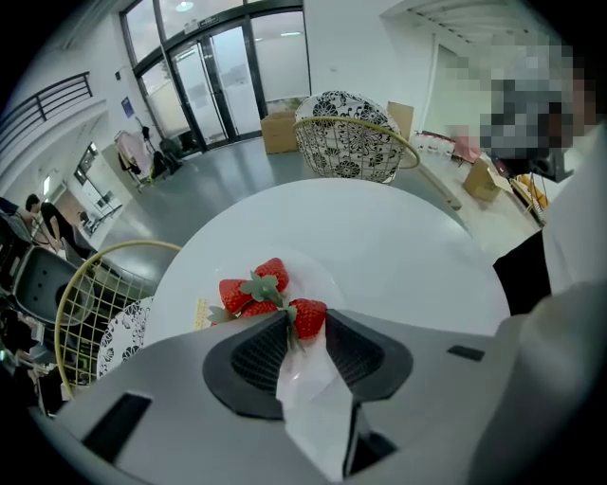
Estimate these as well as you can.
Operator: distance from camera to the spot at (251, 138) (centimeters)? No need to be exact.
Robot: 264 cm
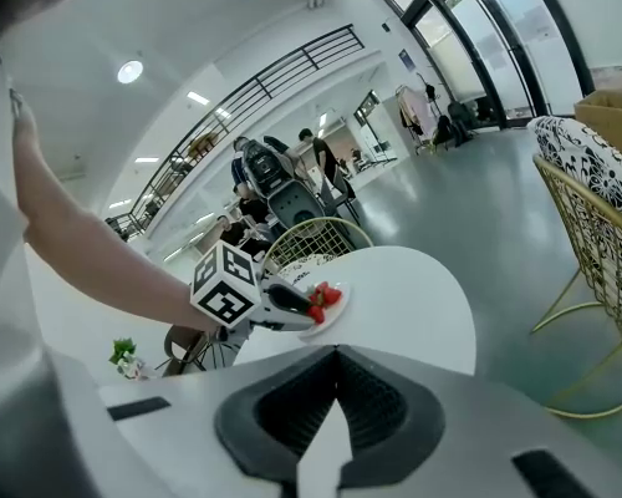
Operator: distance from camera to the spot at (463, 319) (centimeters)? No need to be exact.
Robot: 17 cm
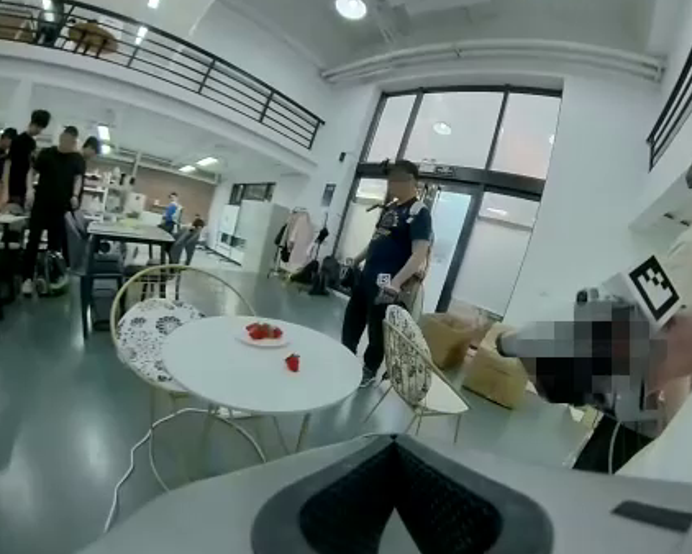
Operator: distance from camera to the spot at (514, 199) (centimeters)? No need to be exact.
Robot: 315 cm
